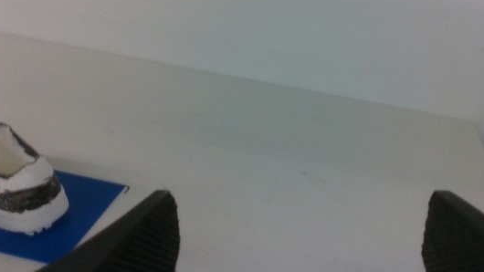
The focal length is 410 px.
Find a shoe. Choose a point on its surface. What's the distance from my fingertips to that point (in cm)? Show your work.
Where the fingertips would meet: pixel (301, 221), depth ≈ 11.9 cm
Shoe: pixel (29, 203), depth ≈ 32.4 cm
Ahead = object depth - fingertip depth = 32.4 - 11.9 = 20.5 cm
Right of the fingertips ≈ -20.0 cm
Down from the fingertips ≈ 4.1 cm
Total distance = √(ahead² + right² + down²) = √(20.5² + (-20.0)² + 4.1²) = 28.9 cm
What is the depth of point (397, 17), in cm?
58.2
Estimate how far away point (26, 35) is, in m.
0.698
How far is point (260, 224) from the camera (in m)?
0.378
